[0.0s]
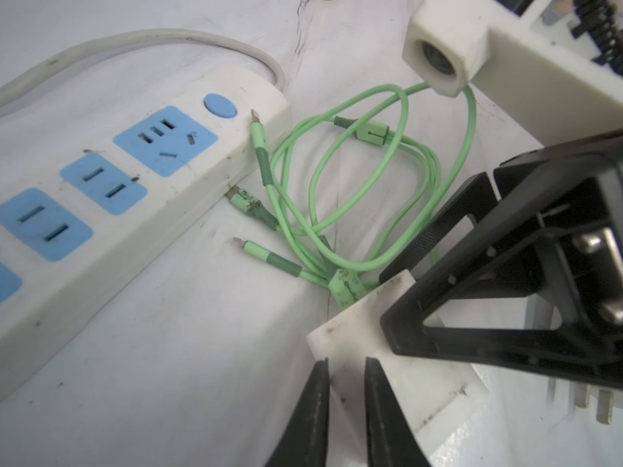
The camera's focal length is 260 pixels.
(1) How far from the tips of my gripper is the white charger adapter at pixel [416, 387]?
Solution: approx 0.025 metres
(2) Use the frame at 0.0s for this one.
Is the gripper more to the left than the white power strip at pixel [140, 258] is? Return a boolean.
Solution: false
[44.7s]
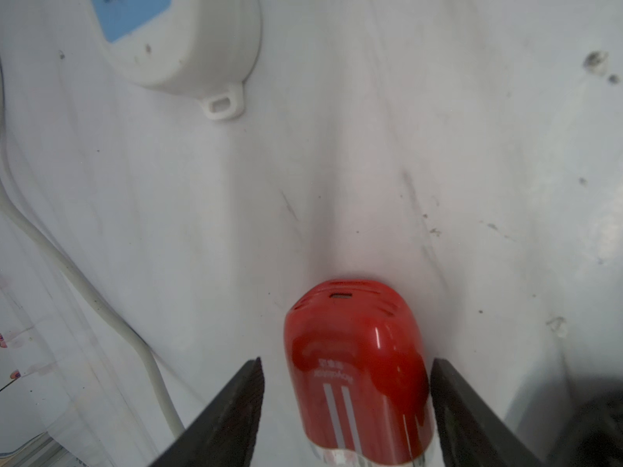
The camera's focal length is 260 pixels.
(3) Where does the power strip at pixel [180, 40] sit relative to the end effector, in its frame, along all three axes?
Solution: Go 0.049 metres to the left, 0.099 metres up and 0.028 metres forward.
